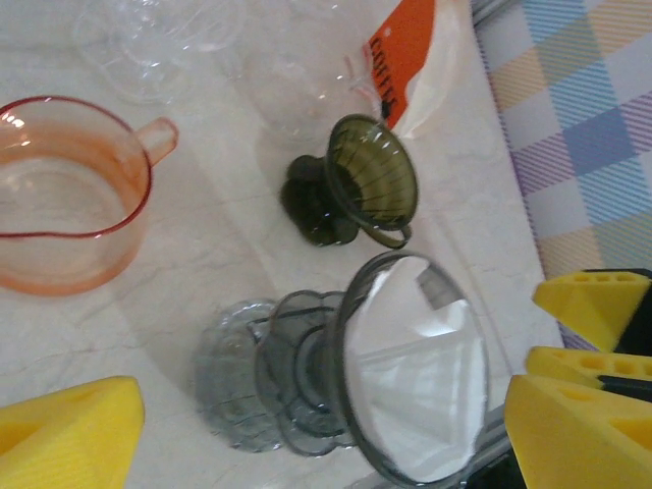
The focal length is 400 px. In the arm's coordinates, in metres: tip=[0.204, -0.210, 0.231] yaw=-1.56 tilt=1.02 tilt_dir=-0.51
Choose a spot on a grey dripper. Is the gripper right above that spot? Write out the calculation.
Grey dripper: at (346, 326)
Spot straight below the gripper: (108, 401)
Offset right in the picture ≈ 0.045 m
Offset up in the picture ≈ 0.027 m
Picture right, in the arm's axes = (cos(yaw), sin(yaw)) = (cos(-1.56), sin(-1.56)) = (0.011, -1.000)
Picture up, in the arm's axes = (-sin(yaw), cos(yaw)) = (1.000, 0.011)
Move = offset right × picture right + offset up × picture up = 0.045 × (0.011, -1.000) + 0.027 × (1.000, 0.011) = (0.027, -0.045) m
Goal = tip + move = (0.204, -0.210) + (0.027, -0.045) = (0.231, -0.255) m
Distance to move = √(0.027² + (-0.045)²) = 0.052 m
Lined up (within 0.02 m)? 0.052 ≥ 0.02, so no
